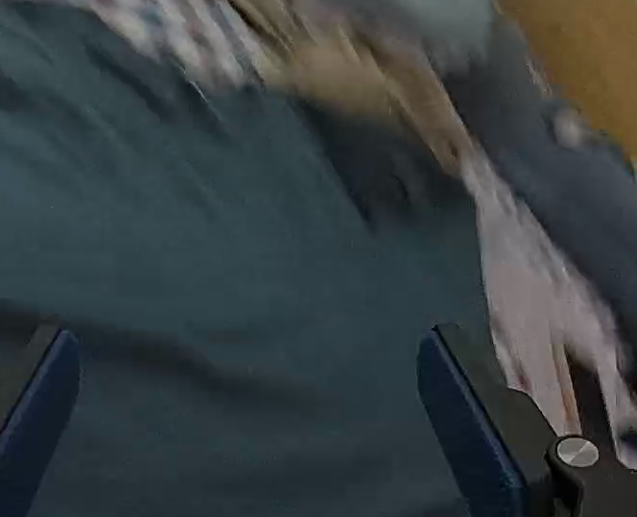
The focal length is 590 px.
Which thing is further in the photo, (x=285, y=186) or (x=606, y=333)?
(x=606, y=333)

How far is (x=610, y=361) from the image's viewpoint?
61.9 centimetres

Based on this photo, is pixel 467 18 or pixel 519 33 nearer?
pixel 467 18

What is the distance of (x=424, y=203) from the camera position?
1.480 ft

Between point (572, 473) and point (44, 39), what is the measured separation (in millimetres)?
354

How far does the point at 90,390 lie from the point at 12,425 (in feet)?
0.366

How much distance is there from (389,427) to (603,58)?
1.073m

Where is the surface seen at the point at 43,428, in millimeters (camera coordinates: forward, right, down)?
(90, -45, 30)

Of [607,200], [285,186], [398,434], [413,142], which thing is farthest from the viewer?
[607,200]

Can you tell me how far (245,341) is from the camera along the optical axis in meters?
0.244

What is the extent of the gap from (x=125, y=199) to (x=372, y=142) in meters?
0.218

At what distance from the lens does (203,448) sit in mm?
205

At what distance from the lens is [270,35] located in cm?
58.8

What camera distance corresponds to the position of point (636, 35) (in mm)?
1025

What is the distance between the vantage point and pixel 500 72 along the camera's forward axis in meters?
0.982

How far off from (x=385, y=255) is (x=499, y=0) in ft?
3.568

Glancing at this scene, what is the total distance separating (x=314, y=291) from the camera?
320 mm

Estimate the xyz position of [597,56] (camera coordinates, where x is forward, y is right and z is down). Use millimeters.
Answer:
(1080, 591, -395)

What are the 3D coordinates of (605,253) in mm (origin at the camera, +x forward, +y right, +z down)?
(723, 383, 4)

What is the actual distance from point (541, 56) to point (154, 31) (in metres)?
0.993

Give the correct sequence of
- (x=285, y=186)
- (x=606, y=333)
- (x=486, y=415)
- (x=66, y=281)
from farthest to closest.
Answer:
1. (x=606, y=333)
2. (x=285, y=186)
3. (x=66, y=281)
4. (x=486, y=415)

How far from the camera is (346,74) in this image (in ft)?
1.545

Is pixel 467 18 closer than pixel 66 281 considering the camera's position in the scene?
No
